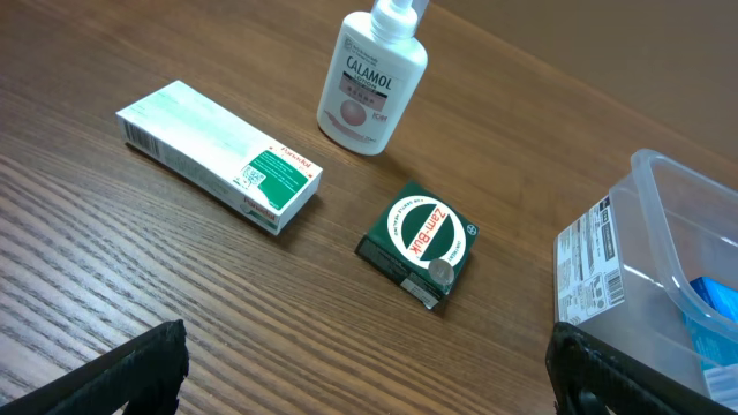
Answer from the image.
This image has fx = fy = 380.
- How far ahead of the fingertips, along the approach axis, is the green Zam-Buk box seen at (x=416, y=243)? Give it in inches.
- 5.3in
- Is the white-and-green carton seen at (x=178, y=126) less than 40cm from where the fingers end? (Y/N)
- Y
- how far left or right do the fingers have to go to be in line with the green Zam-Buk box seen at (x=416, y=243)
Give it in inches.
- 1.2in to the right
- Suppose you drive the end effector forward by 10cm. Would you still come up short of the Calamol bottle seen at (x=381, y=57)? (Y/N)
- Y
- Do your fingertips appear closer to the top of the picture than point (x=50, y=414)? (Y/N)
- Y
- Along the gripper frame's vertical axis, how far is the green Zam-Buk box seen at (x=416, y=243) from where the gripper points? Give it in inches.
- 2.1in down
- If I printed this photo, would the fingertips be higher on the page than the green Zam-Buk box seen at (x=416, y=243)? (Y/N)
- N
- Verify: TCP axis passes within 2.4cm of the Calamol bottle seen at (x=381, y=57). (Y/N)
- N
